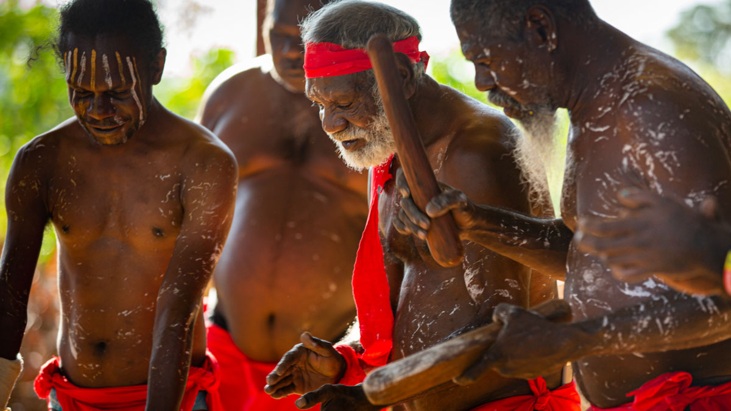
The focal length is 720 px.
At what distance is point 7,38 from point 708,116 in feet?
20.5

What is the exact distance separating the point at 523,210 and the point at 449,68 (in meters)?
3.05

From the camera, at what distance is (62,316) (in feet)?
8.59

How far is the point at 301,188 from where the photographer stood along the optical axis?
11.4ft

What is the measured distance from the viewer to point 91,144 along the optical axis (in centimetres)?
255

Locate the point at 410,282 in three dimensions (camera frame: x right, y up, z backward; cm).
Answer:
(14, -24, -225)

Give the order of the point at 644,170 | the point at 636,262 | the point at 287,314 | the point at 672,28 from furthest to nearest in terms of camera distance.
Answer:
the point at 672,28, the point at 287,314, the point at 644,170, the point at 636,262

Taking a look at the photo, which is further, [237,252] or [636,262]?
[237,252]

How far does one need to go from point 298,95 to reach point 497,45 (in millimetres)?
2032

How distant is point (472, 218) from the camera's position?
70.9 inches

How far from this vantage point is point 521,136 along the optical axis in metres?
2.17

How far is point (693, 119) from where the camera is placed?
1463 millimetres

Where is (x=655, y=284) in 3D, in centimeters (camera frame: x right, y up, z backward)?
(61, -17, -150)

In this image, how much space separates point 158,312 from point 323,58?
97 centimetres

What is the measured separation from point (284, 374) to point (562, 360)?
1.06 metres

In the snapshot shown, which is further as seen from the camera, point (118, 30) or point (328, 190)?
point (328, 190)

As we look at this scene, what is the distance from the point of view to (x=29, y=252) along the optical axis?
2443mm

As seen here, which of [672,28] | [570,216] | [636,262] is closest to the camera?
[636,262]

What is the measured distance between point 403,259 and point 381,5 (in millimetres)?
847

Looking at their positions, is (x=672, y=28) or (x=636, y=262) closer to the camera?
(x=636, y=262)

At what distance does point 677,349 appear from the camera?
1.43m

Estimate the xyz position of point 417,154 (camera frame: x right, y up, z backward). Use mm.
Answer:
(120, 116, -1648)

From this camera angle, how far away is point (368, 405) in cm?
207
